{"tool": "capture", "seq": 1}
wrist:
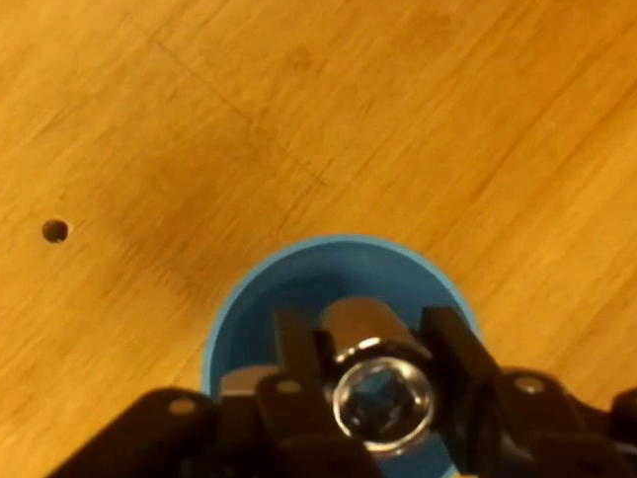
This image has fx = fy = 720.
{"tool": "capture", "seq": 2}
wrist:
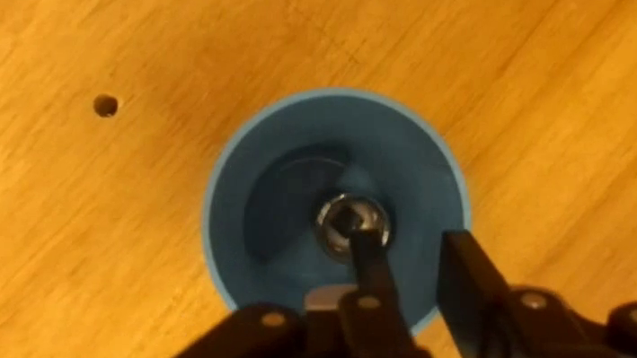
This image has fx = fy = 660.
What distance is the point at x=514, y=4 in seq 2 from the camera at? approximately 27.6 centimetres
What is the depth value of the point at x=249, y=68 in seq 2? approximately 26.8 centimetres
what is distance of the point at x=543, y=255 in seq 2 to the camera approximately 27.4 centimetres
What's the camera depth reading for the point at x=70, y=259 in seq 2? approximately 26.2 centimetres
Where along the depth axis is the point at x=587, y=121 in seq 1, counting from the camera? approximately 29.5 centimetres
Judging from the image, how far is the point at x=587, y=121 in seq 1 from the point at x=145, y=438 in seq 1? approximately 24.1 centimetres
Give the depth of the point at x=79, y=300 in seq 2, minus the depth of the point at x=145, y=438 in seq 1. 15.5 centimetres
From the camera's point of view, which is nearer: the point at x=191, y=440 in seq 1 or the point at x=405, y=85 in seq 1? the point at x=191, y=440 in seq 1
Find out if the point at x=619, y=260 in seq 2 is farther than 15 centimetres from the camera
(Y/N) Y
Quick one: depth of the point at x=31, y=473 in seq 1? approximately 25.6 centimetres
